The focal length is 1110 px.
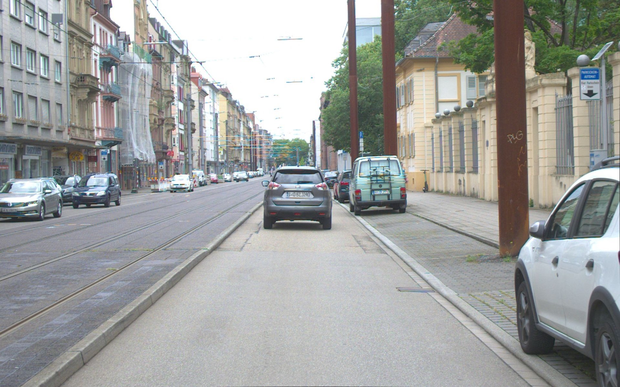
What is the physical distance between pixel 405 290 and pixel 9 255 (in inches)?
307

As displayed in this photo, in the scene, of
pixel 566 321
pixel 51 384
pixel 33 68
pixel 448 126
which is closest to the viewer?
pixel 51 384

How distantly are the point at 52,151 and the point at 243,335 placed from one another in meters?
62.1

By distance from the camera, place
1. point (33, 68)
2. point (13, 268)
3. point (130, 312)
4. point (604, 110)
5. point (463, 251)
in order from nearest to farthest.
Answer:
point (130, 312)
point (13, 268)
point (463, 251)
point (604, 110)
point (33, 68)

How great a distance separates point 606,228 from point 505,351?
326cm

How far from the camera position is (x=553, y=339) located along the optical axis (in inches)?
356

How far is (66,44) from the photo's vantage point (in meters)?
75.7

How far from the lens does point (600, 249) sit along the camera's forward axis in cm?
718

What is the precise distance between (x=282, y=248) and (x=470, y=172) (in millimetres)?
30287

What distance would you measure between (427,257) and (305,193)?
903cm

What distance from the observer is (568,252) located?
8011mm

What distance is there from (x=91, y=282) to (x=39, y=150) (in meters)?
54.8

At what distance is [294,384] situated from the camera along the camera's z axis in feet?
26.6

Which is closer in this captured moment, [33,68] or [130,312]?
[130,312]

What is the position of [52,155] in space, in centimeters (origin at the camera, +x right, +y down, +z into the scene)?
(-1636, -219, 7085)

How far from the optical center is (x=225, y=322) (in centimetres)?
1135

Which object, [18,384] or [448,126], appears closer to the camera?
[18,384]

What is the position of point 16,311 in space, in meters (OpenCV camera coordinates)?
(-3.01, 1.25, 11.41)

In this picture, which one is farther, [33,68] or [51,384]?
[33,68]

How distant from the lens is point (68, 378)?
25.9 ft

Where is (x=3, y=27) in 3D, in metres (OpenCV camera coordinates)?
(-16.62, -8.80, 60.31)

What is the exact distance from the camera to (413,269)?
59.7ft

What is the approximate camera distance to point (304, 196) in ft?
92.7
